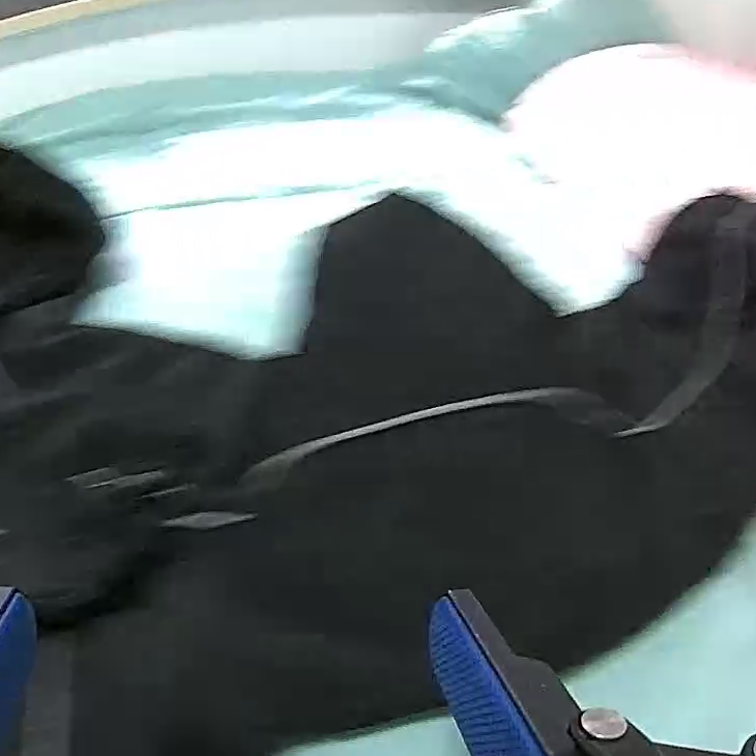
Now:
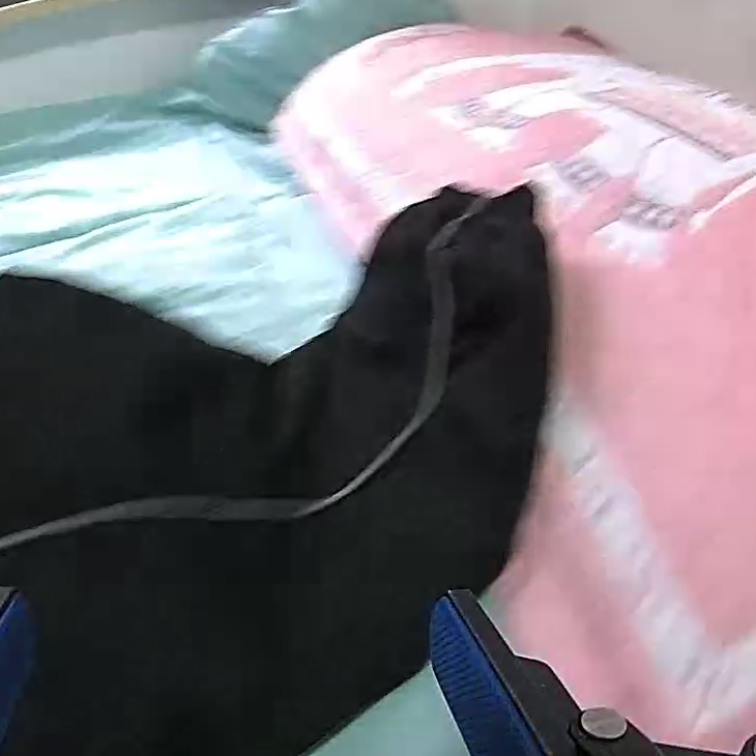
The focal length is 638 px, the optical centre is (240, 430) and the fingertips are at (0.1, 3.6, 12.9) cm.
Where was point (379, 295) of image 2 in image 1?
[669, 271]
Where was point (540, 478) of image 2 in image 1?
out of view
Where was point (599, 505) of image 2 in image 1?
out of view
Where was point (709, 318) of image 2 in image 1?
out of view
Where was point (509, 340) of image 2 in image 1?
out of view
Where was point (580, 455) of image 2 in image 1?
out of view
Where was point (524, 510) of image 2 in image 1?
out of view
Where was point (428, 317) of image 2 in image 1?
[717, 289]
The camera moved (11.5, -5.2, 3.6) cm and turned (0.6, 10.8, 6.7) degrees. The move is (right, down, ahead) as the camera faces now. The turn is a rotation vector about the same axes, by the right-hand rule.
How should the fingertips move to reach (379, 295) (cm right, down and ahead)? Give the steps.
In image 1: (669, 271)
Lens distortion: too large to triangulate
Depth ≈ 34.3 cm
Right of the camera ≈ 7.7 cm
Down from the camera ≈ -7.5 cm
Offset = (right, down, depth) - fingertips = (7.7, -7.5, 34.3) - (0.1, 3.6, 12.9) = (7.6, -11.1, 21.4) cm
Would the fingertips close on that exact spot? no
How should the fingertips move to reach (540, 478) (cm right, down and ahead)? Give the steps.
In image 1: out of view, so can't triangulate
Depth ≈ 24.8 cm
Right of the camera ≈ 12.7 cm
Down from the camera ≈ 2.0 cm
Offset = (right, down, depth) - fingertips = (12.7, 2.0, 24.8) - (0.1, 3.6, 12.9) = (12.6, -1.6, 11.9) cm
Would the fingertips close on that exact spot? no
